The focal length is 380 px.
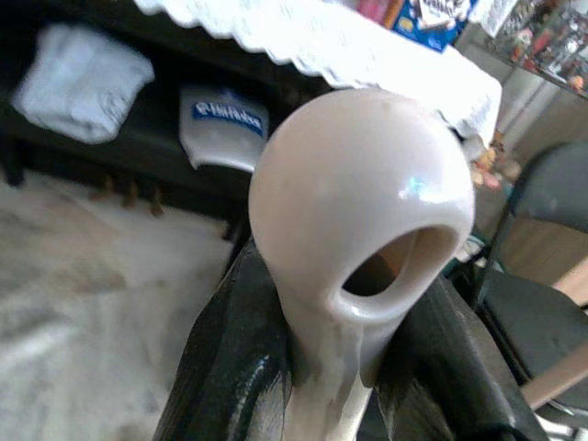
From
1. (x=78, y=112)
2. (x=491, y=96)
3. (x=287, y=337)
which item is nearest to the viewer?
(x=287, y=337)

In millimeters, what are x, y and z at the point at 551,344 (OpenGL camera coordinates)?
(544, -270, -802)

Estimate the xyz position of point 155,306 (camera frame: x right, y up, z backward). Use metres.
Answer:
(-0.357, -0.217, -0.930)

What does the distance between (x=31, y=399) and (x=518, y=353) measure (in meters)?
0.96

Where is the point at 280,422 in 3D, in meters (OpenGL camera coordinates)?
(-0.003, -0.036, -0.066)

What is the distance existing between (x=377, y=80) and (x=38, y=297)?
0.87 m

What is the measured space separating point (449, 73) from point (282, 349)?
0.77m

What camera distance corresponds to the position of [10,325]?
0.79 m

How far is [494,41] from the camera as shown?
1.14 m

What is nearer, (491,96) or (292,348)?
(292,348)

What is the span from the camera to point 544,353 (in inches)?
30.49

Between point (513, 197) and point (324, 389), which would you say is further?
point (513, 197)

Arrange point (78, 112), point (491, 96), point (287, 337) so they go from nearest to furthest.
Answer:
point (287, 337) < point (78, 112) < point (491, 96)

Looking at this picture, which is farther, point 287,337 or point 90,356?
point 90,356

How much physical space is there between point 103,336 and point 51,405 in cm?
15.5

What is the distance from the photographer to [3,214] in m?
0.95

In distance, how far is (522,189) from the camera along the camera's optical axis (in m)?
0.80

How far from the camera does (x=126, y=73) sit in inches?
27.15

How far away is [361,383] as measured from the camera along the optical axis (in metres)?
0.07

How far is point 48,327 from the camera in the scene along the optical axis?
811 mm

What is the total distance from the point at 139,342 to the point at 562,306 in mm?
1030

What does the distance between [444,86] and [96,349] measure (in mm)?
914

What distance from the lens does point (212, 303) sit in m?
0.07
